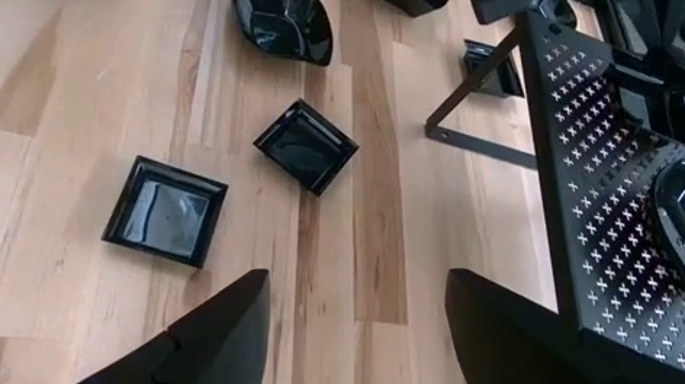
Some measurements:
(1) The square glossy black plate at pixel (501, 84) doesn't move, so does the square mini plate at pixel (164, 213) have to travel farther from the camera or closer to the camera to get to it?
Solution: farther
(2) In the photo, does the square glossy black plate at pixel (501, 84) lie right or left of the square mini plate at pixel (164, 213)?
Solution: right
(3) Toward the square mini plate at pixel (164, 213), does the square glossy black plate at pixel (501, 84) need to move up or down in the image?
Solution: down
